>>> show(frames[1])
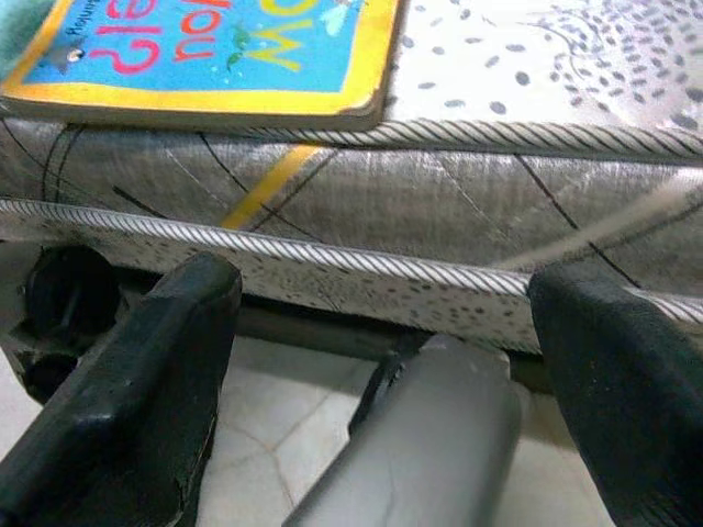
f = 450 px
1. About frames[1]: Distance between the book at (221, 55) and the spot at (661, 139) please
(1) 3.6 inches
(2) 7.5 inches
(2) 7.5 inches
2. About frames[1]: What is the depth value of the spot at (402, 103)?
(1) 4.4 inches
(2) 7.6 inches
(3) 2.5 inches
(2) 7.6 inches
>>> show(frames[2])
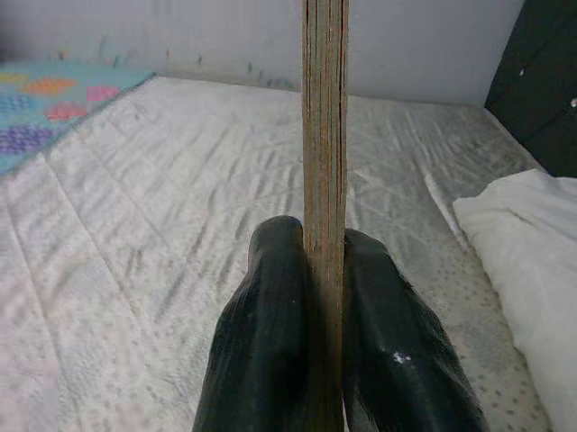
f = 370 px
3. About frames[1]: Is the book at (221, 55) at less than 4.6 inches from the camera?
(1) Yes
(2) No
(2) No
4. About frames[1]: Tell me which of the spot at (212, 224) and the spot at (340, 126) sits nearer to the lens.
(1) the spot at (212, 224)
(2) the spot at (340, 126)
(2) the spot at (340, 126)
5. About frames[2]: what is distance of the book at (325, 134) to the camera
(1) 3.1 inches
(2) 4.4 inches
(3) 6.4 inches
(1) 3.1 inches
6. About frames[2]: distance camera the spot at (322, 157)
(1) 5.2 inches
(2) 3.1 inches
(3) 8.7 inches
(2) 3.1 inches
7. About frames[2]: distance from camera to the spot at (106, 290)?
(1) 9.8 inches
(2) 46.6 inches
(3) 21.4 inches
(3) 21.4 inches
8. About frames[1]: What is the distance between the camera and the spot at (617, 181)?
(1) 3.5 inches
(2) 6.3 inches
(2) 6.3 inches
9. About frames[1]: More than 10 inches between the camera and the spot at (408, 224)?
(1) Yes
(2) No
(2) No
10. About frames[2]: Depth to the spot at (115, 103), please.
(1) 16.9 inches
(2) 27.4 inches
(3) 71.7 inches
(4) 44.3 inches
(4) 44.3 inches
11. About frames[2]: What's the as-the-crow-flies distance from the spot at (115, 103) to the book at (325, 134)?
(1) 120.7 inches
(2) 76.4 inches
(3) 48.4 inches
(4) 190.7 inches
(3) 48.4 inches
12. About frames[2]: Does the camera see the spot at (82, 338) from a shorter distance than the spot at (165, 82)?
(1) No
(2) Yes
(2) Yes
